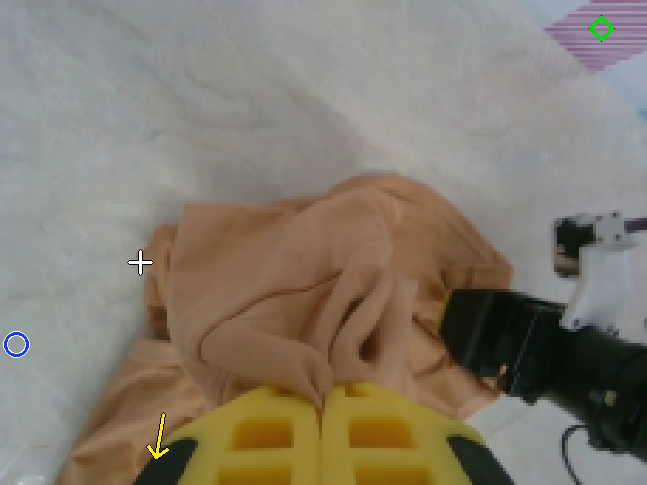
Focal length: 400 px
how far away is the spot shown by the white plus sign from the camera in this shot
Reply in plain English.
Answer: I'd say 25.5 centimeters.
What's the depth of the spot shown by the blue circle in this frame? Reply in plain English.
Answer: It's 22.9 centimeters away.
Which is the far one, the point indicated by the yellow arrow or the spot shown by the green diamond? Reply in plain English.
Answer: The more distant is the spot shown by the green diamond.
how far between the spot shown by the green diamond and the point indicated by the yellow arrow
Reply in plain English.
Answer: Straight line: 51.9 centimeters.
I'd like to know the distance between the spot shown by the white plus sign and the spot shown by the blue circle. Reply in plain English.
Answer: approx 8.1 centimeters
